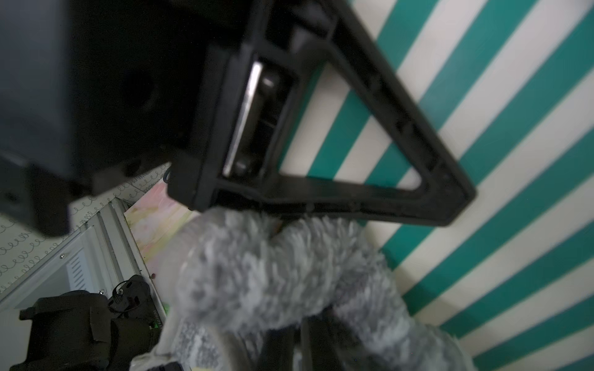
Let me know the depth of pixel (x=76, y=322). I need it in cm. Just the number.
22.4

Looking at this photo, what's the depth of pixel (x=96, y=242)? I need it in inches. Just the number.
16.8

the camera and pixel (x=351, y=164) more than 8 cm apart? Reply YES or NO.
NO.

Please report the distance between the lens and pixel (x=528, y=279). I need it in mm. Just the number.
63

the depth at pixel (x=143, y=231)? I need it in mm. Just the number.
412

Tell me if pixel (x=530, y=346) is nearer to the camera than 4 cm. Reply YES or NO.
NO.

